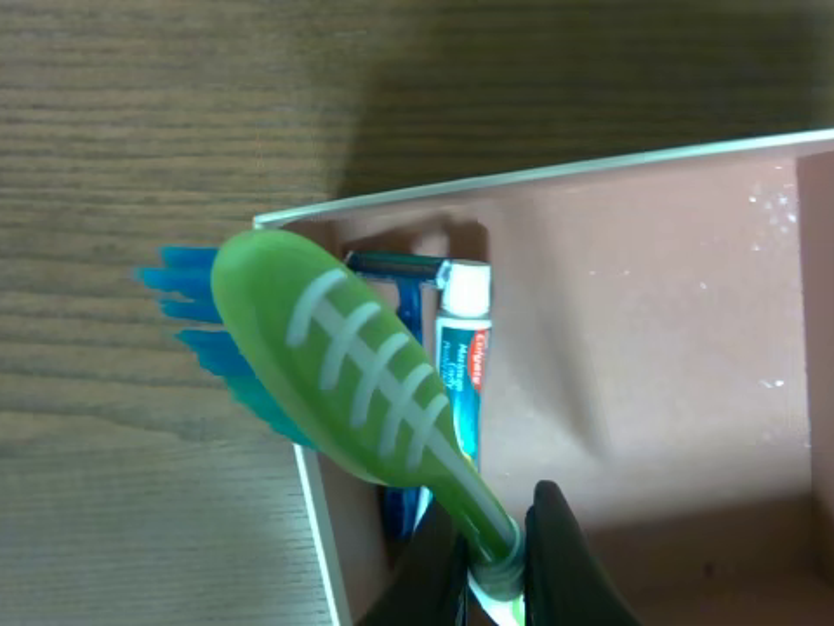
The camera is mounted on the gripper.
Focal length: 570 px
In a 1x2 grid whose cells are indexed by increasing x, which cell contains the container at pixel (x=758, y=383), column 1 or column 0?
Column 1
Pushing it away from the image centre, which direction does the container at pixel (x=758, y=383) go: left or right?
Right
